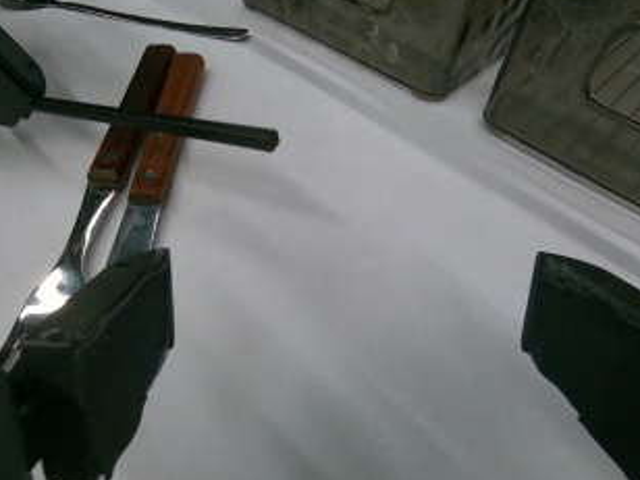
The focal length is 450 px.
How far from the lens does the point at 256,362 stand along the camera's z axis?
138 mm

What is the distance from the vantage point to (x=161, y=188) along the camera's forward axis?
17.1cm

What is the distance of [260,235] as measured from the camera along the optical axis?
0.169 meters

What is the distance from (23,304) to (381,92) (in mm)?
179

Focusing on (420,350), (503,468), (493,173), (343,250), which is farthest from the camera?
(493,173)

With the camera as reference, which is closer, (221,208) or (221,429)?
(221,429)

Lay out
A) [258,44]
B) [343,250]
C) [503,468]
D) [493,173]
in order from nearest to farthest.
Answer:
[503,468] < [343,250] < [493,173] < [258,44]

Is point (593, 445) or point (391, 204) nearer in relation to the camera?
point (593, 445)

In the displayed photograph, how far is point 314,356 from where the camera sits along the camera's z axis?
14.1cm

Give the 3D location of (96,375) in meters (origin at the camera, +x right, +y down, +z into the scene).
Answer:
(-0.030, 0.018, 0.060)

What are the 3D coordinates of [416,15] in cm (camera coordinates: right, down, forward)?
(4.3, -10.0, 20.2)

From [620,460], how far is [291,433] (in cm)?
7.9

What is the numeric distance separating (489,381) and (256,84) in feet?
0.567

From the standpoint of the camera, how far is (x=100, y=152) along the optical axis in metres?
0.180

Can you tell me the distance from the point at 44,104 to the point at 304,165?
0.359 ft

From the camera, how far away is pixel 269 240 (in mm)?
168

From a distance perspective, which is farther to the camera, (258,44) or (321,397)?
(258,44)

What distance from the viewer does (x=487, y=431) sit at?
0.129m

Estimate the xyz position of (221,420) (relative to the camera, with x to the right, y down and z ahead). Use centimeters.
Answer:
(-2.8, 5.1, 12.7)

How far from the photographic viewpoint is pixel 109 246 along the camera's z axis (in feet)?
0.534

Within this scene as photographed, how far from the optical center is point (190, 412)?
0.128 m

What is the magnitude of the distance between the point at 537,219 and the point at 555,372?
105 millimetres

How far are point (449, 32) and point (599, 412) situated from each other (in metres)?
0.173
